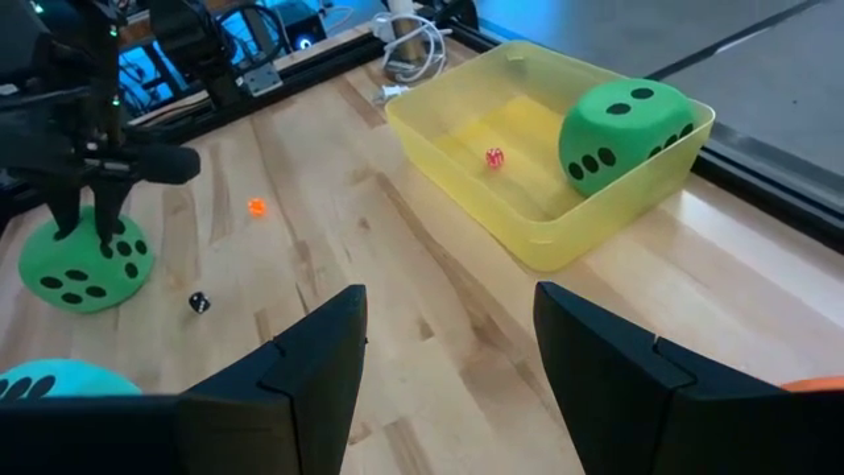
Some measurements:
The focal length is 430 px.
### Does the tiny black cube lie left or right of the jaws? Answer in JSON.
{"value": "left"}

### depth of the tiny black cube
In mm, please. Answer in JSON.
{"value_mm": 399}

